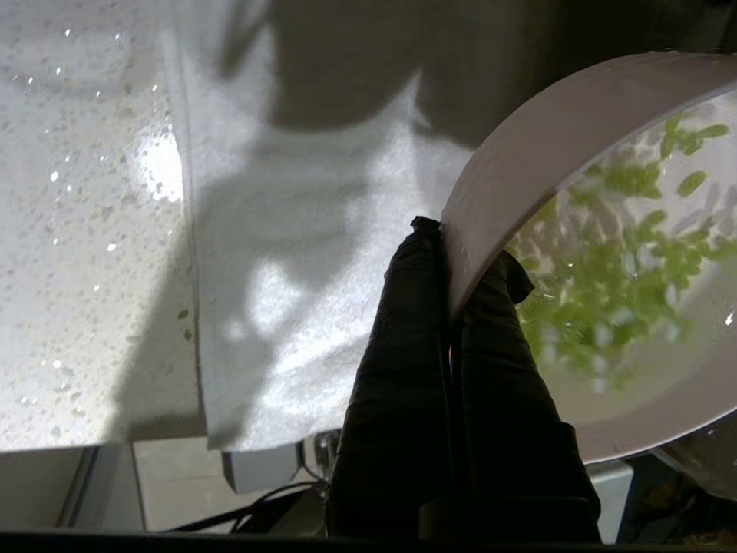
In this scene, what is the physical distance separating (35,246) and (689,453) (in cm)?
34.3

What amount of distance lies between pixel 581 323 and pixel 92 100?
0.266 meters

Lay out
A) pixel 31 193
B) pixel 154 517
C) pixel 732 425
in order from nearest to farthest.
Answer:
pixel 732 425 < pixel 31 193 < pixel 154 517

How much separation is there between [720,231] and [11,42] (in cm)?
31.9

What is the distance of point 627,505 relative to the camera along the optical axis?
0.483 m

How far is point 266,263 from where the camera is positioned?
1.092ft

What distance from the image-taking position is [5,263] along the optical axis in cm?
29.4

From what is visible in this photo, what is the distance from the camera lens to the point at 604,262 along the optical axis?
0.519 ft

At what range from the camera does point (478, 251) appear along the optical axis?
0.341 ft

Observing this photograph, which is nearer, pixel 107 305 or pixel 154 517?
pixel 107 305

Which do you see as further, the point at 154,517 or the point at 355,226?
the point at 154,517

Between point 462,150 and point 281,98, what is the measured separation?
12.0cm

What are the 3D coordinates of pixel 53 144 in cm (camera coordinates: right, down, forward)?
(-16.9, -7.1, 27.5)

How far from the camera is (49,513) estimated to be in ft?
3.106

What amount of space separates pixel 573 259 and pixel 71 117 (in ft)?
0.863

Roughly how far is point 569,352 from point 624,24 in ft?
0.757

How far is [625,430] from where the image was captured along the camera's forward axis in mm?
166

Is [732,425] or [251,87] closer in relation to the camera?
[732,425]

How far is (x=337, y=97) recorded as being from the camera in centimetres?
29.8

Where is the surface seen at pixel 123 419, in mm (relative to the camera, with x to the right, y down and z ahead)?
(-173, 101, 358)

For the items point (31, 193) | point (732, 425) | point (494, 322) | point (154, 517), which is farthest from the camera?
point (154, 517)

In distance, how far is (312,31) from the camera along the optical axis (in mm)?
278

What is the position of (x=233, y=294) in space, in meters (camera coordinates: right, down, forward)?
(-0.089, 0.012, 0.335)
